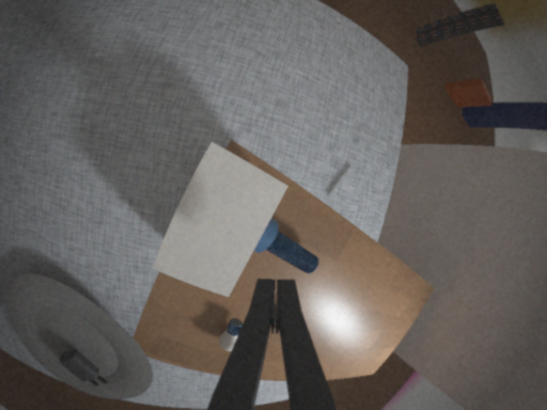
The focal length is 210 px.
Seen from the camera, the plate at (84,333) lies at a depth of 5.4 in.
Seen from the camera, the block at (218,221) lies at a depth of 4.8 in.
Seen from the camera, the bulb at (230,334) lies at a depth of 7.2 in.
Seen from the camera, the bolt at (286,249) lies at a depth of 6.9 in.
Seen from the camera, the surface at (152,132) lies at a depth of 5.7 in.
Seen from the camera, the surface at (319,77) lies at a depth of 7.2 in.
